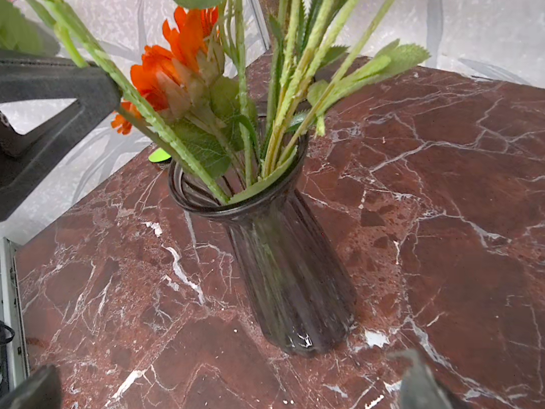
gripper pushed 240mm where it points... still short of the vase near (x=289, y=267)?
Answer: no
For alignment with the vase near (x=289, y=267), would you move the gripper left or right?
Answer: My answer: right.
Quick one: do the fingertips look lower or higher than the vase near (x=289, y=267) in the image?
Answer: In the image, the fingertips appear lower than the vase near (x=289, y=267).
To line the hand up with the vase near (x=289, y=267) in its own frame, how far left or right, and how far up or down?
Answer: It's 44mm right and 76mm down in the gripper's frame.
